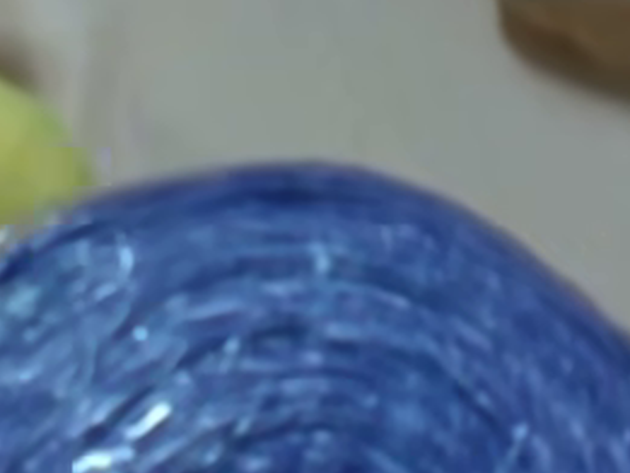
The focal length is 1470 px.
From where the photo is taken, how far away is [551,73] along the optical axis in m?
0.34

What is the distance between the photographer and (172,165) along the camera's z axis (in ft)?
1.06

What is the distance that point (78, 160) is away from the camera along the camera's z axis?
0.30 meters

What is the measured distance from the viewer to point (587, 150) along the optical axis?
0.33 meters

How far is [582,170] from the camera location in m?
0.33

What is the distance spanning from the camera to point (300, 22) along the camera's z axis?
33.7 cm

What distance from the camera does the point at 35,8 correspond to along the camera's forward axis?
0.33 meters

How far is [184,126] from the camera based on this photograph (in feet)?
1.07

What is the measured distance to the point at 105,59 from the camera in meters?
0.33
